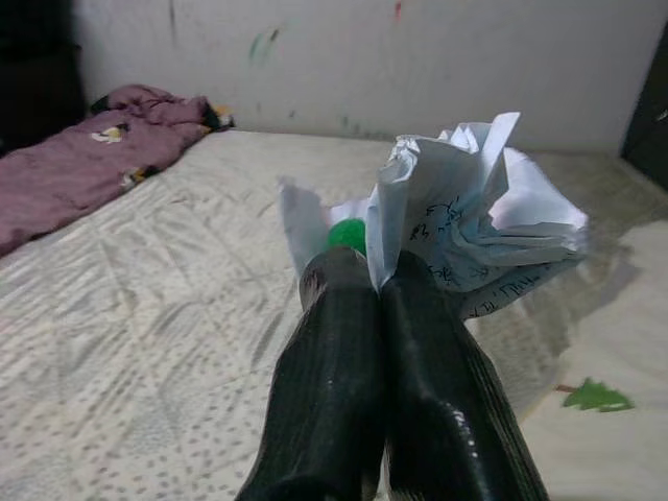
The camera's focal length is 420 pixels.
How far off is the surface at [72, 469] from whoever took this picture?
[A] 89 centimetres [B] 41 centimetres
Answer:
B
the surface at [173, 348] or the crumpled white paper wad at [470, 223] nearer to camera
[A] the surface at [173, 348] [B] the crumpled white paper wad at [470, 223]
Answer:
B
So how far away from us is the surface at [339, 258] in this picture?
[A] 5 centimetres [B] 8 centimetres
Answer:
B
